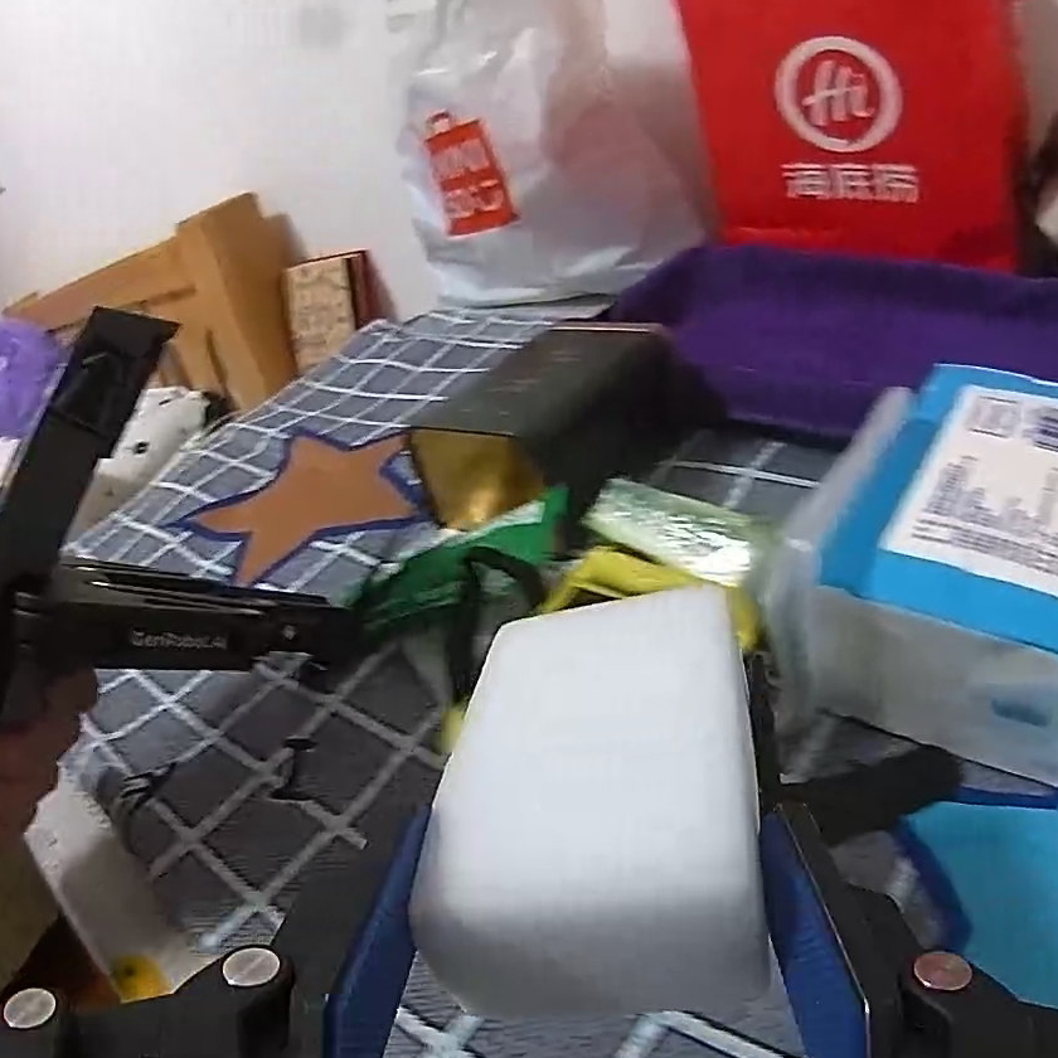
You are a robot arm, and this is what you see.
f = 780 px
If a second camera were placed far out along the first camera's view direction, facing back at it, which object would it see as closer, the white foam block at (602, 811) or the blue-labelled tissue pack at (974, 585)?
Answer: the blue-labelled tissue pack
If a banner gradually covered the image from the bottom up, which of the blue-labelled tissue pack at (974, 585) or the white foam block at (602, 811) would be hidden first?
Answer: the white foam block
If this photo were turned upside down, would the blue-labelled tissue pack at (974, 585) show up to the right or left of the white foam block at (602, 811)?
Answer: left
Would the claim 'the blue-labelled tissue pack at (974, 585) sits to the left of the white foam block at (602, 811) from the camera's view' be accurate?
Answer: no
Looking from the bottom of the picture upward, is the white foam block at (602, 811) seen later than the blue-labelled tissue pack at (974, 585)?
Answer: no
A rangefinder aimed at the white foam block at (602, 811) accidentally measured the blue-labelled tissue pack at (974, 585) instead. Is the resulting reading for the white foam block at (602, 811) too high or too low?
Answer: too high
